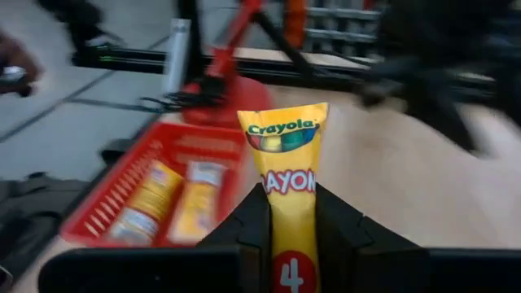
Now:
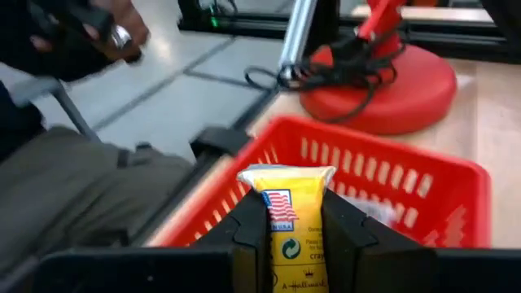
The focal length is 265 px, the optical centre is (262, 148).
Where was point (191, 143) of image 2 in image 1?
[101, 152]
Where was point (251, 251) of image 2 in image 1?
on the gripper
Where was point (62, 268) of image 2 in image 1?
on the gripper
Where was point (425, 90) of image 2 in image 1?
[251, 105]
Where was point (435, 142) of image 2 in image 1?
hidden
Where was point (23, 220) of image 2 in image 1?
out of view
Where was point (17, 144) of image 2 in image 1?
out of view
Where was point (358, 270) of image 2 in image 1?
on the gripper
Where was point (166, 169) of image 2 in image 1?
[67, 191]
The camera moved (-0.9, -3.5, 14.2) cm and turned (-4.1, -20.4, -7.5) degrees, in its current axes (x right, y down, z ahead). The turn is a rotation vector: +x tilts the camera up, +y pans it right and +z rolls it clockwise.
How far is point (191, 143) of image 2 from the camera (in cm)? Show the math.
Same point in image 1: (101, 152)
Lens distortion: small
Corrected for the turn = (101, 152) rotated by (4.1, 20.4, 7.5) degrees = (212, 121)
Disparity in y = 121 - 143 = -22 px
Pixels from centre = 121 - 148 = -27 px
Depth = (focal length · move down - pixels from centre · move ahead) / disparity = (265 · (-3.5) - (-27) · 14.2) / (-22) = (-927.5 - (-383.4)) / (-22) = -544.1 / (-22) = 24.7 cm
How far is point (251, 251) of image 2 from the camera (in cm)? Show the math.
Same point in image 1: it moves with the camera, so can't triangulate
Depth by eye ≈ 5.4 cm
